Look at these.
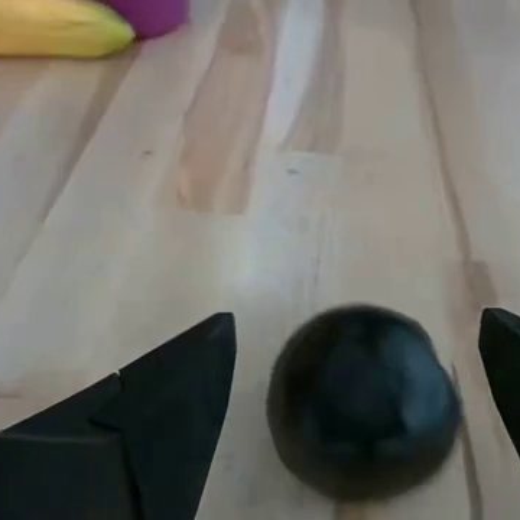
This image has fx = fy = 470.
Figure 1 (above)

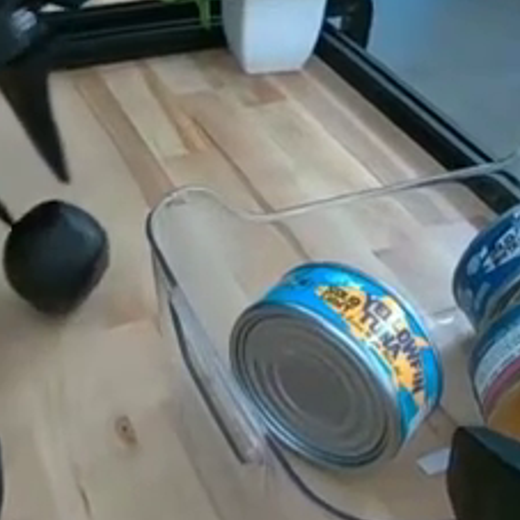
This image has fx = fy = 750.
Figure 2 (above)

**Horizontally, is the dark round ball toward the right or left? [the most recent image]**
left

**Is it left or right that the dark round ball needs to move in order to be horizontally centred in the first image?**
left

